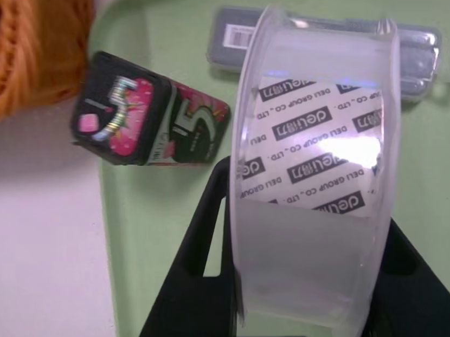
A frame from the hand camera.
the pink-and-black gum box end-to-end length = 8 cm.
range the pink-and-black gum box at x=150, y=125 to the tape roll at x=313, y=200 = 10 cm.
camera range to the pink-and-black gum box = 15 cm.
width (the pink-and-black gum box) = 4 cm.
